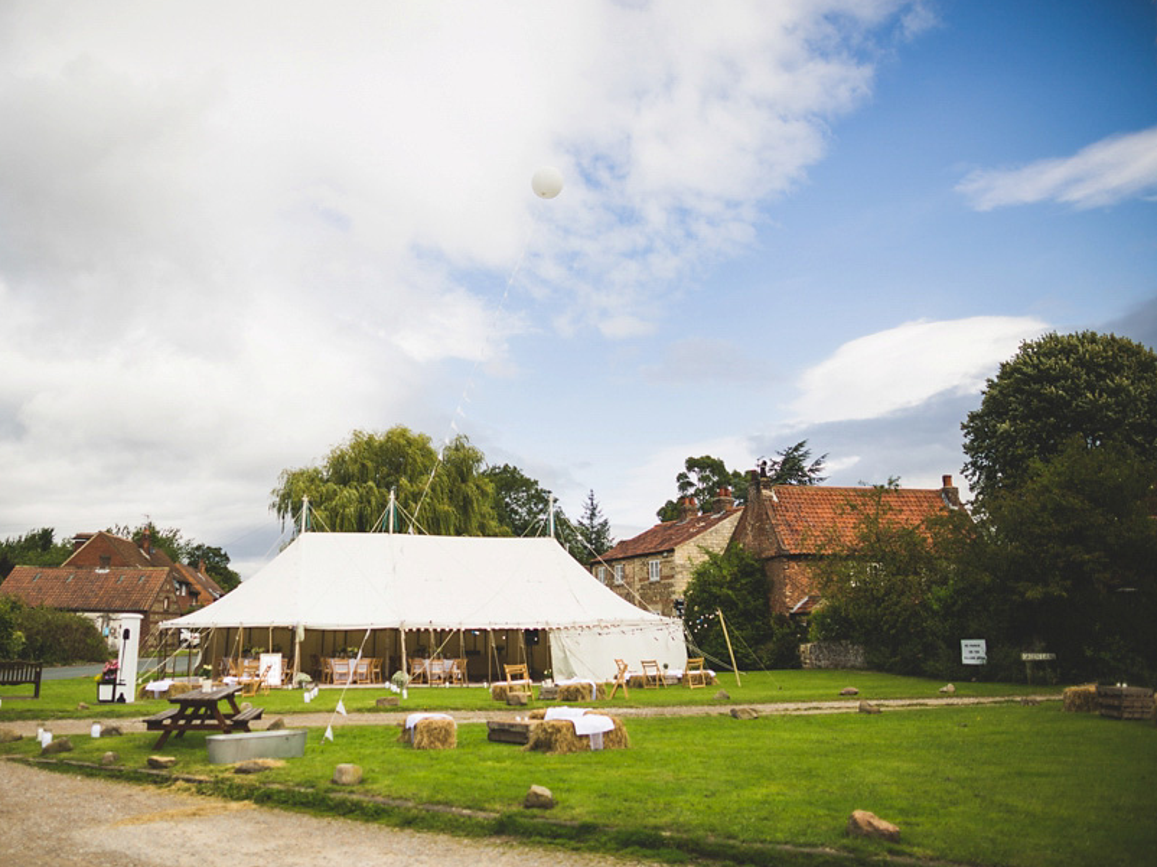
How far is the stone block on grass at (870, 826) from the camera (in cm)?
580.1
